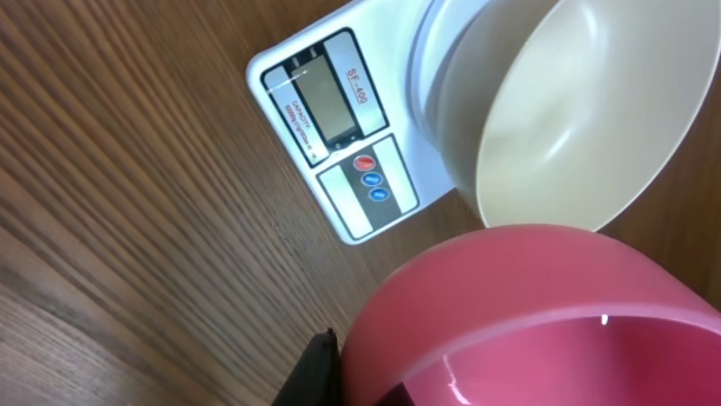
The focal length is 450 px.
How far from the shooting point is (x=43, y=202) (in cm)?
23.3

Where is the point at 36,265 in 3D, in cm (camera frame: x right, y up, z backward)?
(-18.4, -3.6, -24.8)

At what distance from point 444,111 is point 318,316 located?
0.210 m

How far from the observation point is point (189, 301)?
1.009 ft

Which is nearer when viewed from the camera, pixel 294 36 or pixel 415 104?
pixel 294 36

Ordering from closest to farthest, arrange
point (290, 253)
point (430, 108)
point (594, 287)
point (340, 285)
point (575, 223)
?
point (594, 287) → point (430, 108) → point (575, 223) → point (290, 253) → point (340, 285)

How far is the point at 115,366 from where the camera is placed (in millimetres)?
307

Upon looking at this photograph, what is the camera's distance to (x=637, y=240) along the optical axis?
1.818 ft

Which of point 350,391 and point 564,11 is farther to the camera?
point 564,11

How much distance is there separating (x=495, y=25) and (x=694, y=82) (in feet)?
0.459

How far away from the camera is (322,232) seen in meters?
0.327

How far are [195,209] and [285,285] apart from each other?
0.318ft

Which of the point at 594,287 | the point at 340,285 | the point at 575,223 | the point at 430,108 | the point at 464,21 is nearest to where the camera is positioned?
the point at 594,287

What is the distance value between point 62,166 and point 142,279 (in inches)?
3.48

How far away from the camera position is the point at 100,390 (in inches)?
12.29

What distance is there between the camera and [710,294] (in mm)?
743

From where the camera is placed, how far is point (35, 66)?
202mm

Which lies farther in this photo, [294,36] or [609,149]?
[609,149]

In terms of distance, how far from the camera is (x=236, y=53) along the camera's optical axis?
9.38 inches

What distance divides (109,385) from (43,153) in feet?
0.597

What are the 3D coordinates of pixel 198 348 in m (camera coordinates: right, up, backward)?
(-0.122, -0.109, -0.332)

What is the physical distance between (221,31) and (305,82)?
0.164 ft

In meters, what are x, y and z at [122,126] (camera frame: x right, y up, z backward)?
(-0.125, 0.040, -0.231)
